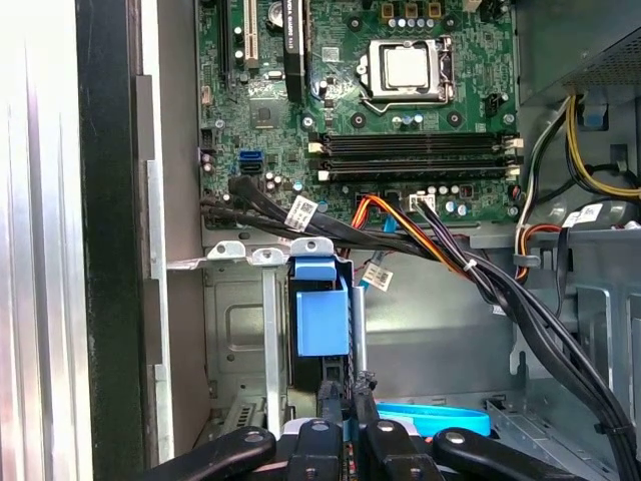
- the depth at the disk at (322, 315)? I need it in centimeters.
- ~16.1 cm.
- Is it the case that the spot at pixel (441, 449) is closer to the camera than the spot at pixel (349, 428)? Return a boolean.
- True
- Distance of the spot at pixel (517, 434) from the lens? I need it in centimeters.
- ~26.8 cm.
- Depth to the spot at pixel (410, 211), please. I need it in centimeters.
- ~29.0 cm.
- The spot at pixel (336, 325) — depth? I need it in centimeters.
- ~16.1 cm.
